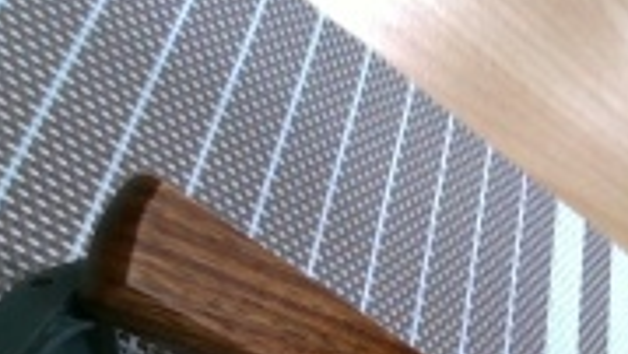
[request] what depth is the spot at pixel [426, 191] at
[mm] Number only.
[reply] 163
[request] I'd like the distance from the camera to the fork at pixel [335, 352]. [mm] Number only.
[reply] 85
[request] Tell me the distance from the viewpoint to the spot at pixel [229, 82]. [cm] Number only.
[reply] 14
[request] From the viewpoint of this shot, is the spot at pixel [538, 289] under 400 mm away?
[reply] yes
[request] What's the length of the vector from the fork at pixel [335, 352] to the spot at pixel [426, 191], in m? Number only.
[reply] 0.08
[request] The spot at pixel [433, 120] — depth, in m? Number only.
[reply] 0.17
